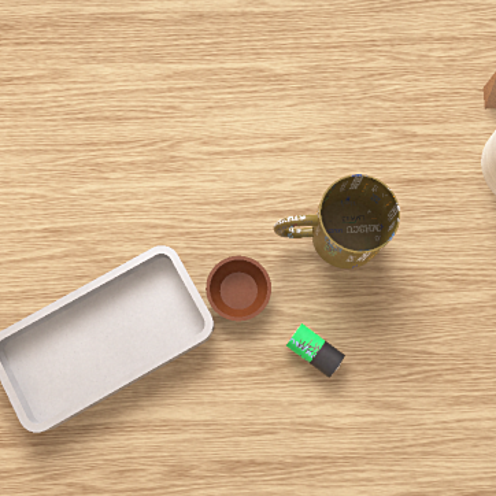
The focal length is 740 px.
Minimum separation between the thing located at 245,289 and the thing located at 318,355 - 3.6 cm
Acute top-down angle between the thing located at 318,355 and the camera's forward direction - 54°
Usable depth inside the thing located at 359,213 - 8.2 cm
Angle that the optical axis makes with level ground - 79°
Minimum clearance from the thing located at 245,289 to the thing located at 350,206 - 3.2 cm
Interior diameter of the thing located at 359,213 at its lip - 6.8 cm
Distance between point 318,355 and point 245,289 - 9.5 cm
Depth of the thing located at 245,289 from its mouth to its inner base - 1.8 cm
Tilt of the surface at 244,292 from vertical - 90°
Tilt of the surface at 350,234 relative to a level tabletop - 0°
